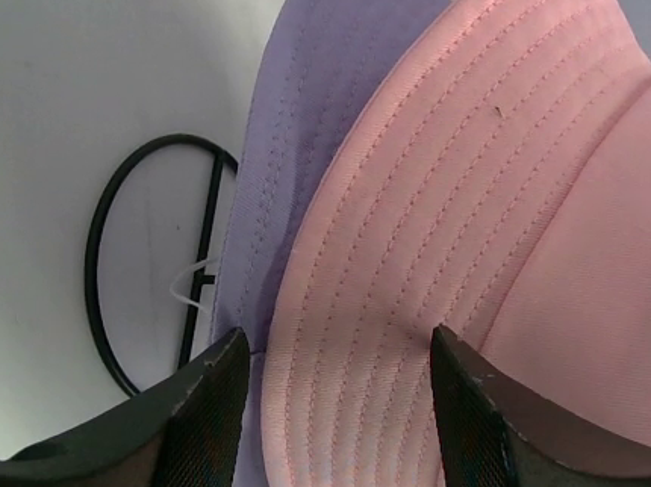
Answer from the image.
Operator: If the pink fabric hat at (529,194) rolls and bumps the lavender fabric hat at (361,5), does the lavender fabric hat at (361,5) get pushed left or right as the camera sees it?
Robot: left
Operator: If the pink fabric hat at (529,194) tows the lavender fabric hat at (361,5) behind it, which way is the pair heading in the image, left or right?
Robot: right
Operator: Reading the image line by line, starting at the top like a page of text, which of the lavender fabric hat at (361,5) or the pink fabric hat at (529,194) comes later?
Robot: the pink fabric hat
